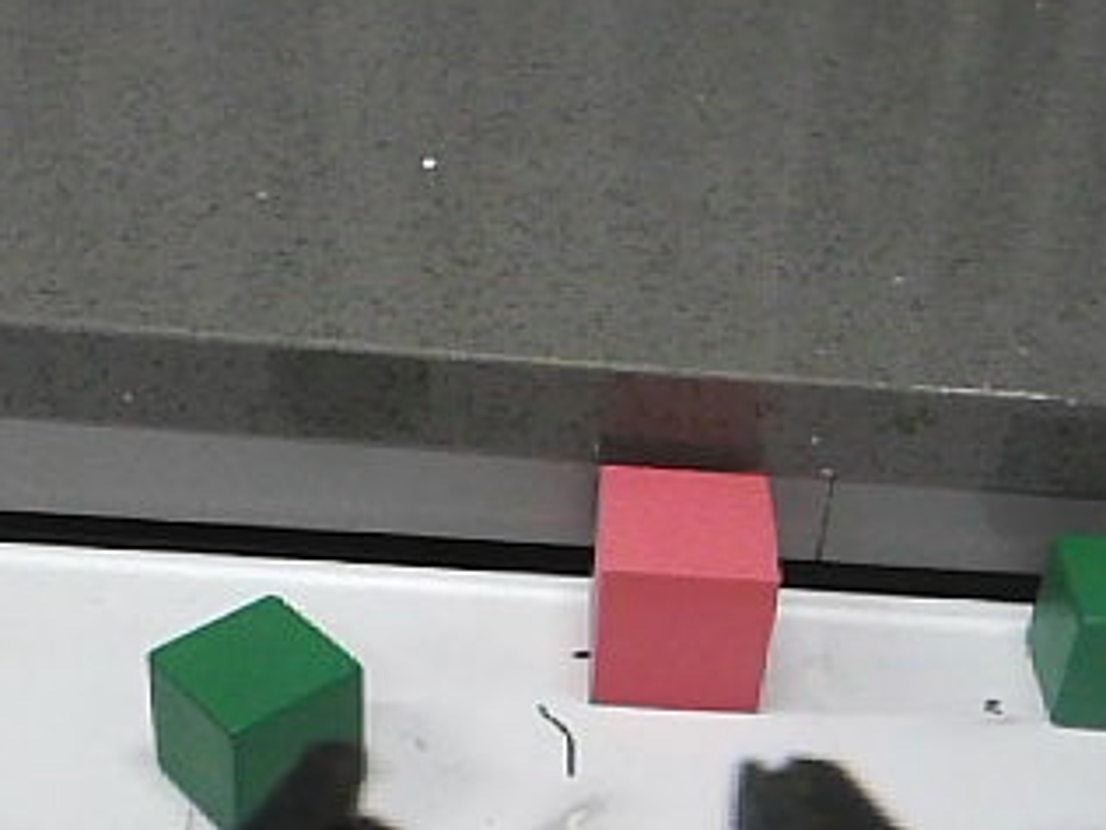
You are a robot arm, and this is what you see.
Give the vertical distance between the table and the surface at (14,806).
0.0cm.
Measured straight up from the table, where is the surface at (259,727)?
4.6cm.
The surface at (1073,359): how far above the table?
9.5cm.
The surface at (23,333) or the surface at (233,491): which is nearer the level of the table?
The surface at (233,491).
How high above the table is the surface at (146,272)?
9.5cm.
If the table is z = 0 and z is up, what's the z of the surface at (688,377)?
9.3cm.
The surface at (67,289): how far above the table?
9.4cm.
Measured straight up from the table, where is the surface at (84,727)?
0.0cm.
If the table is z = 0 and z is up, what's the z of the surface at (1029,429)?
8.1cm.
